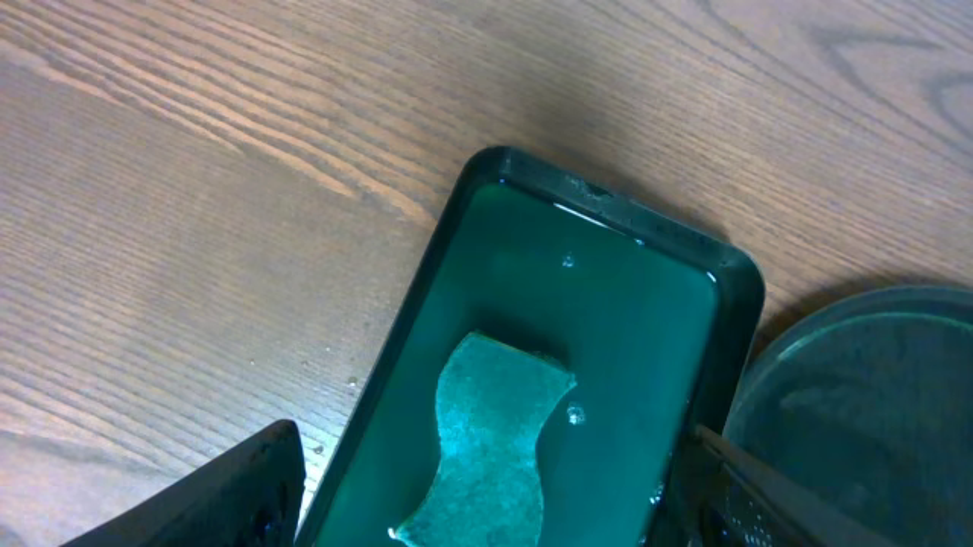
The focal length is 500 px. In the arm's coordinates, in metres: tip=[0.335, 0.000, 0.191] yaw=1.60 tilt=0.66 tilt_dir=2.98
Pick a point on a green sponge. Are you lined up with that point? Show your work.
Green sponge: at (502, 388)
Spot straight below the gripper: (442, 397)
Offset right in the image ~ 0.032 m
Offset up in the image ~ 0.005 m
Image right, in the arm's axes = (cos(yaw), sin(yaw)) = (cos(1.60), sin(1.60)) = (-0.029, 1.000)
Image up, in the arm's axes = (-sin(yaw), cos(yaw)) = (-1.000, -0.029)
Move = offset right * image right + offset up * image up = 0.032 * (-0.029, 1.000) + 0.005 * (-1.000, -0.029) = (-0.006, 0.032) m
New position = tip + move = (0.335, 0.000) + (-0.006, 0.032) = (0.329, 0.032) m
Length of the move = sqrt((-0.006)**2 + 0.032**2) = 0.033 m
Lined up (within 0.02 m)? 0.033 >= 0.02, so no
